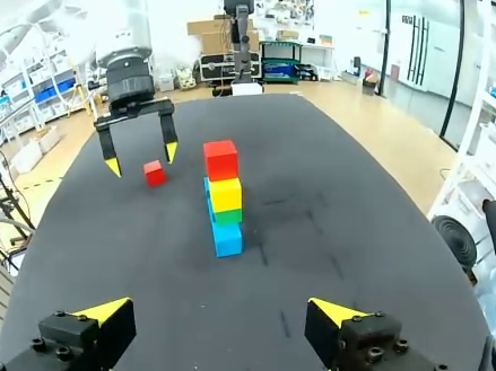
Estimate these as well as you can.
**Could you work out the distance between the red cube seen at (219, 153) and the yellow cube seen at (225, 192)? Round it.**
roughly 4 cm

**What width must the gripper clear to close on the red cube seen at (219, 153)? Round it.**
roughly 3 cm

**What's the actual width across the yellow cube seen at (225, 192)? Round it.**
roughly 3 cm

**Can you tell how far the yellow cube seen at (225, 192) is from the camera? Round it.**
roughly 23 cm

